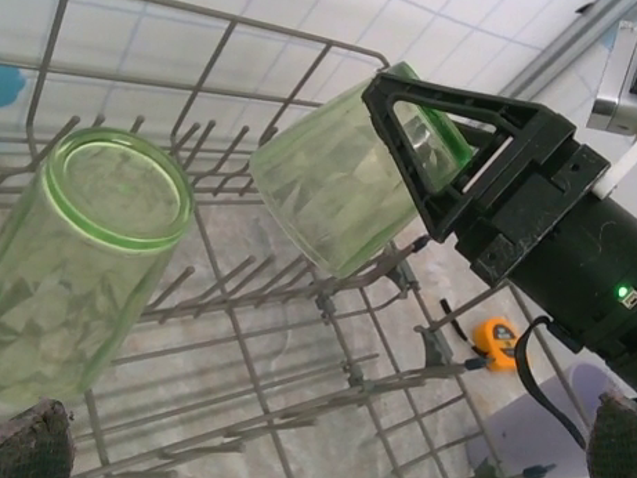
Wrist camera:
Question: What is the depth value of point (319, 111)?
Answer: 0.281m

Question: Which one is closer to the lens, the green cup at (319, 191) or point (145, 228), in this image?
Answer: Point (145, 228)

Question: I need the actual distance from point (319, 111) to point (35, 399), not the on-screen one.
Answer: 0.217m

